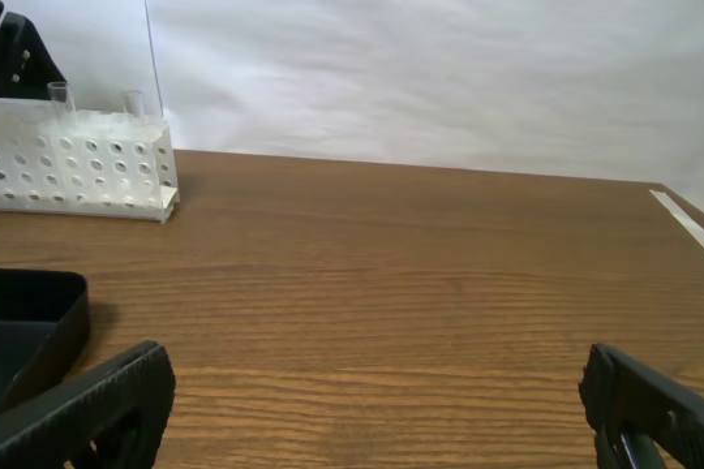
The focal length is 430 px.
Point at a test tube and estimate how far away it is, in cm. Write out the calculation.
Location: (60, 95)
Opposite edges: (56, 82), (69, 128)
Apparent span = sqrt((69 - 56)**2 + (128 - 82)**2) = 48 px
True span ~ 4.2 cm
Depth = focal length * true span / apparent span = 430 * 4.2 / 48 = 37.6 cm
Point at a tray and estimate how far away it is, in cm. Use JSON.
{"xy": [22, 305], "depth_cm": 30.4}
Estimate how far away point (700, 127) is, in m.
0.654
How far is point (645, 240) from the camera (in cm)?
53.2
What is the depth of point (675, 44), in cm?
57.8
